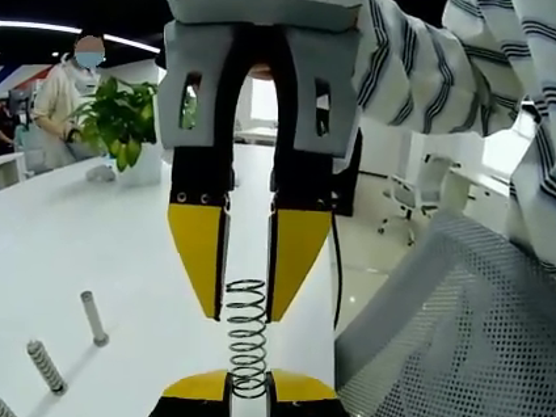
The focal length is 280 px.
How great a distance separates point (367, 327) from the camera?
0.786 ft

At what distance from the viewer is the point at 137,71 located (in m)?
5.141

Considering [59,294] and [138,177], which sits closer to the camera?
[59,294]

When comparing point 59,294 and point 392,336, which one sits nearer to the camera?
point 392,336

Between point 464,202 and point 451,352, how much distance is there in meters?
3.235

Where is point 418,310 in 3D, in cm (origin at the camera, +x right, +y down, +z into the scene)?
(12.3, 8.2, 20.4)

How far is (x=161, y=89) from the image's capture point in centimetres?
10.0

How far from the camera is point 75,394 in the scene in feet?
0.471

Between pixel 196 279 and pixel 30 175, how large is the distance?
2366 mm

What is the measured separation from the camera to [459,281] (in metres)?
0.176

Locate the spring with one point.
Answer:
(249, 338)

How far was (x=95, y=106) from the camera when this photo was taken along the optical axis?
59.6 centimetres

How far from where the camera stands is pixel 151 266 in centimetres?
35.2

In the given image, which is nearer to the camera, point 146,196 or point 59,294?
point 59,294

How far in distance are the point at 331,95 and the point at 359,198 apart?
423.1 centimetres

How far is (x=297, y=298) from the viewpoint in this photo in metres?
0.322

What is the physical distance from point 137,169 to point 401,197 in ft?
8.330

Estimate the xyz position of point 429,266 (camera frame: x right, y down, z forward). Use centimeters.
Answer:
(12.9, 4.5, 20.6)
